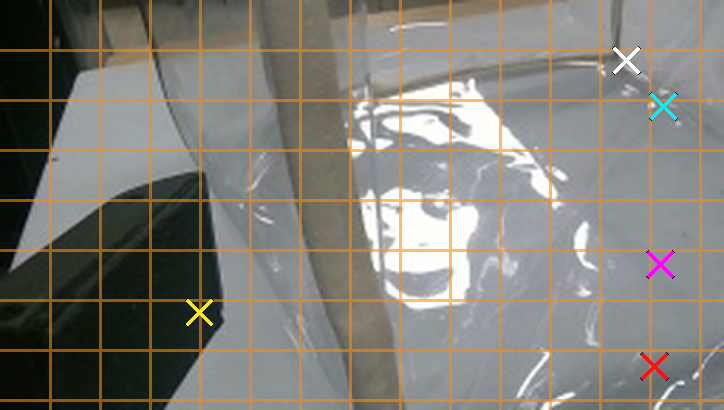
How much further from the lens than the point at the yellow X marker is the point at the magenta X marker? ~0.116 m
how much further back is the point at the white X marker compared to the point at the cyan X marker ~0.052 m
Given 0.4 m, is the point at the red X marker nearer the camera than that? yes
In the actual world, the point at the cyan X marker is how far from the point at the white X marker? ~0.064 m
